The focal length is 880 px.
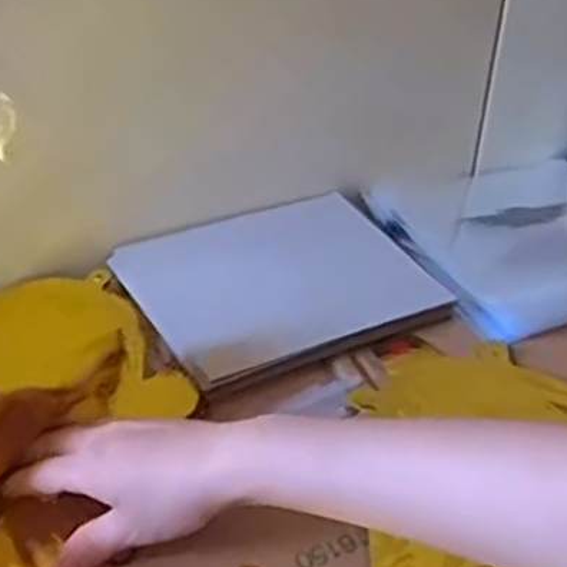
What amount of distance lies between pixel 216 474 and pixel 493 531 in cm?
12.8

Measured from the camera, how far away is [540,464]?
1.148 feet

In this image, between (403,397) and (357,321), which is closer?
(403,397)

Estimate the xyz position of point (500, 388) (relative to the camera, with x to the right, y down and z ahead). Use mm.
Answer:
(145, 71, 579)

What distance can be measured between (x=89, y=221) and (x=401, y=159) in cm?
28.2

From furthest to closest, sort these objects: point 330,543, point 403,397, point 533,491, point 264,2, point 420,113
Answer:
point 420,113 > point 264,2 > point 403,397 > point 330,543 > point 533,491

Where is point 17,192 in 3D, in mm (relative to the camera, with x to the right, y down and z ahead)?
(-221, -76, 762)

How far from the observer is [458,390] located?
575 mm

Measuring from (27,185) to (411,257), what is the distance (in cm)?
32.7

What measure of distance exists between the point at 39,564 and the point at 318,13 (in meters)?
0.461

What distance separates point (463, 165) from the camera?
81.2 centimetres

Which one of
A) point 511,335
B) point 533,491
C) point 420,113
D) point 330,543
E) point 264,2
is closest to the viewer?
point 533,491

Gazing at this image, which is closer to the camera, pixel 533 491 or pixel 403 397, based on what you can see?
pixel 533 491

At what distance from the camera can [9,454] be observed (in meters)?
0.499

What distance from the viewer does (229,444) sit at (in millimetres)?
412

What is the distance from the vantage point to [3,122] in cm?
74.4

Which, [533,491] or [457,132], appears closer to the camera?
[533,491]

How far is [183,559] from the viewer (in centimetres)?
46.9

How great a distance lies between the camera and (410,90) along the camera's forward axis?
2.521ft

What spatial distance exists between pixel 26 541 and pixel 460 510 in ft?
0.785

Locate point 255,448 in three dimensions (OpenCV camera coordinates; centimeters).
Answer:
(-1.3, 7.6, 40.5)

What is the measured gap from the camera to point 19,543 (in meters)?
0.473

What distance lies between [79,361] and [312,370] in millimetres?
151
